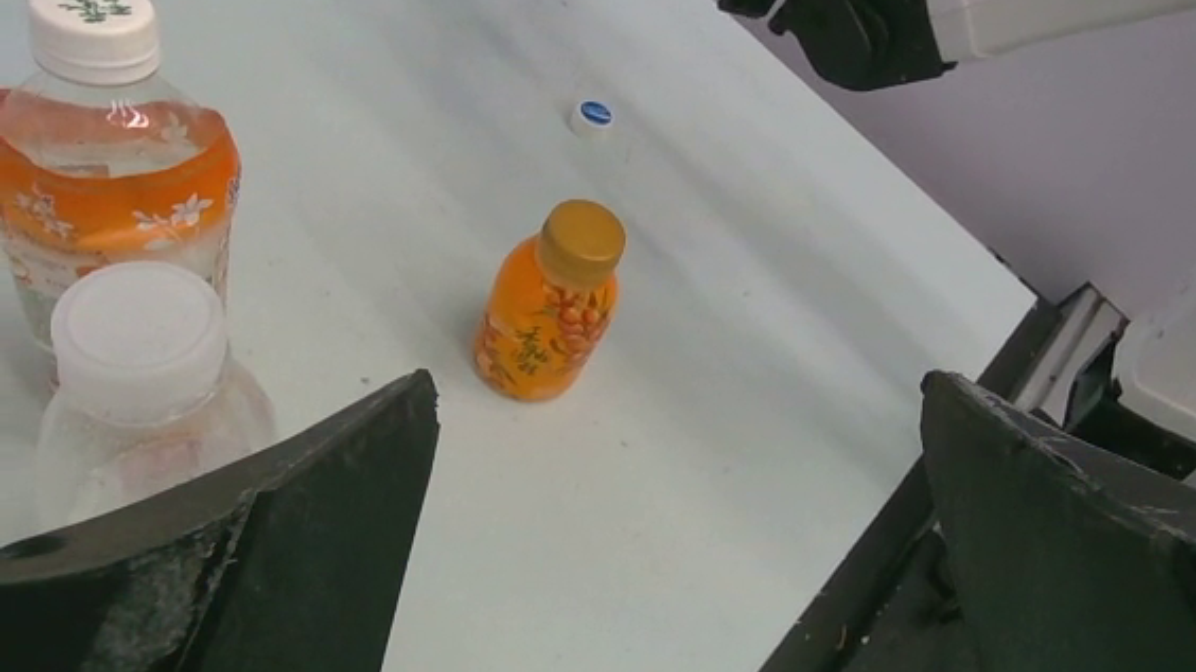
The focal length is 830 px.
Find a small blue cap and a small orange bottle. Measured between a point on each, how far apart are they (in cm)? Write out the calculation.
Small blue cap: pixel (594, 113), depth ≈ 61.8 cm
Small orange bottle: pixel (552, 297), depth ≈ 40.3 cm
Difference across the image ≈ 13.7 cm
Depth difference = 61.8 − 40.3 = 21.5 cm
Distance = √(difference across the image² + depth difference²) = √(13.7² + 21.5²) = 25.5 cm
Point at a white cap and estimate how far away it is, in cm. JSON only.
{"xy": [136, 382], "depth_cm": 17.3}
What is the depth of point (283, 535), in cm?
9.4
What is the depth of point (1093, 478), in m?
0.10
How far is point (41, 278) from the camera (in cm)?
27.0
